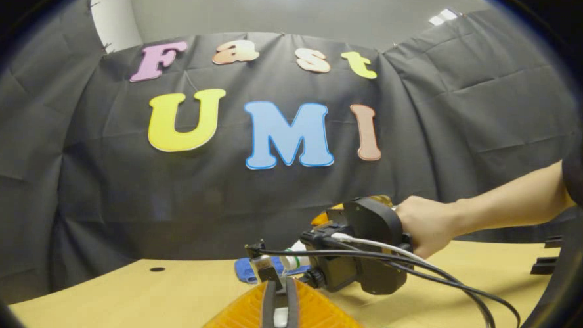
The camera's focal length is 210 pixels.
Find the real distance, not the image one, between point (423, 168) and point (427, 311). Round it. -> 34 inches.
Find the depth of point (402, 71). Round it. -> 43 inches.
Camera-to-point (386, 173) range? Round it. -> 38 inches.
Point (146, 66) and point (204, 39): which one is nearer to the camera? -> Point (146, 66).
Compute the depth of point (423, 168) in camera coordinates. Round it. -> 36 inches.
